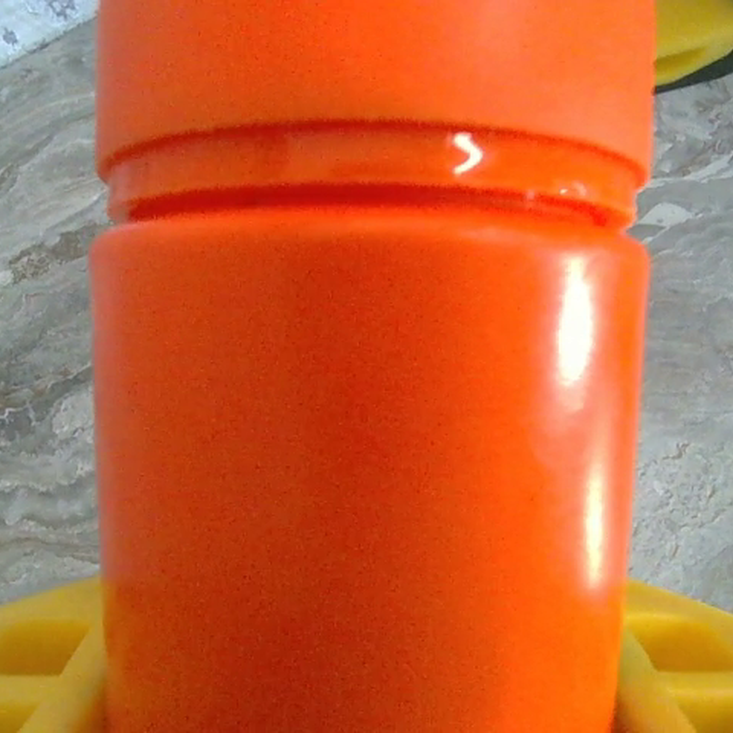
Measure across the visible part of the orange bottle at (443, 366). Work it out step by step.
True size ≈ 5.1 cm
Opposite edges: (95, 366), (639, 366)
Apparent size = 639 − 95 = 544 px
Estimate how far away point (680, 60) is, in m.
0.118
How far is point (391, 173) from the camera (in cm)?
4.6
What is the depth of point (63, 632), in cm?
6.8
